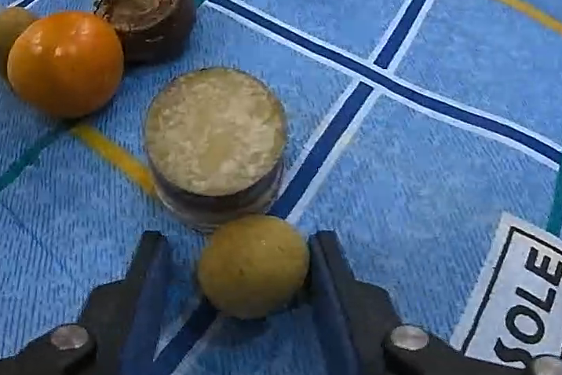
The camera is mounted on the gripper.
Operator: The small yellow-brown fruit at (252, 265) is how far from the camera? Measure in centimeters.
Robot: ~10.7 centimeters
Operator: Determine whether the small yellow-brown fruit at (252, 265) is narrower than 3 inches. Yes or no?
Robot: Yes
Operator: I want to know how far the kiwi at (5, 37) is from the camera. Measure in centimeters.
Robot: ~16.6 centimeters
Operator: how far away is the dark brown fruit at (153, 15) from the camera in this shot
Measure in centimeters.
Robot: ~16.8 centimeters
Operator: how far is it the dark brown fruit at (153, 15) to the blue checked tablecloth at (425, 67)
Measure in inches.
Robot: ~4.1 inches
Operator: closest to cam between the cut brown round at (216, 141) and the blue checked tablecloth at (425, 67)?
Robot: The cut brown round
